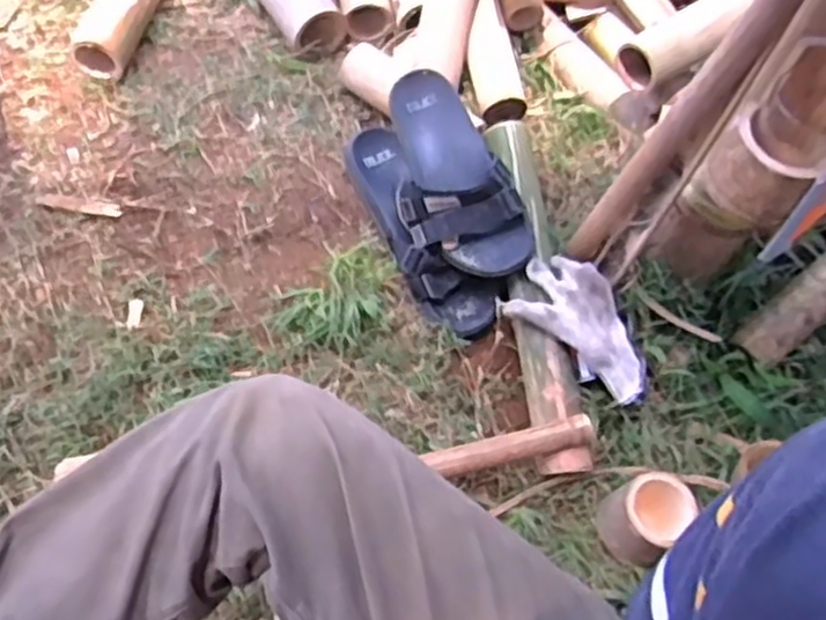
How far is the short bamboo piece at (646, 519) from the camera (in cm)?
82.6
